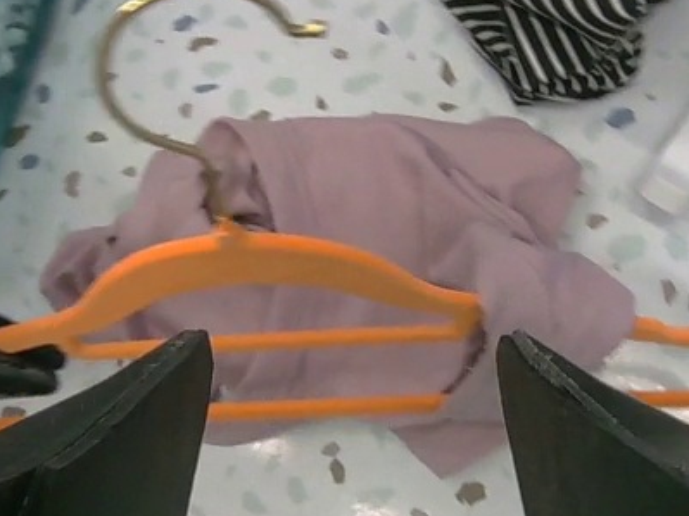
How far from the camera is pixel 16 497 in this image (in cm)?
6.6

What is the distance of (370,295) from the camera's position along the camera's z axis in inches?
8.60

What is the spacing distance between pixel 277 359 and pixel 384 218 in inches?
3.80

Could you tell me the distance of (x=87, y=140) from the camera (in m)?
0.470

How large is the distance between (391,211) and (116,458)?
0.293m

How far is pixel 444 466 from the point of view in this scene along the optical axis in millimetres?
372

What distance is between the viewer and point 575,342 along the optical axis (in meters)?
0.241

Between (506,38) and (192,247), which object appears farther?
(506,38)

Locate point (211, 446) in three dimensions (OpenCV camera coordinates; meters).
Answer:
(-0.079, 0.112, 0.406)

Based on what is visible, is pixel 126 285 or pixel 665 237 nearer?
pixel 126 285

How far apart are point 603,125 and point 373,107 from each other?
0.451 ft

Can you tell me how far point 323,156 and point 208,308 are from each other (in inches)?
4.29

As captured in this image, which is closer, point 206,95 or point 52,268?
point 52,268

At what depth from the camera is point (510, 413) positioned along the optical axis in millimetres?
137

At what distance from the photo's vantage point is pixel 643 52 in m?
0.387

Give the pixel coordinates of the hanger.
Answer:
[292,261]

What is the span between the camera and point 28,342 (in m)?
0.249

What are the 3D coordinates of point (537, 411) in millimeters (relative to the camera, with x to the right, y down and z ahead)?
(33, 26, 115)
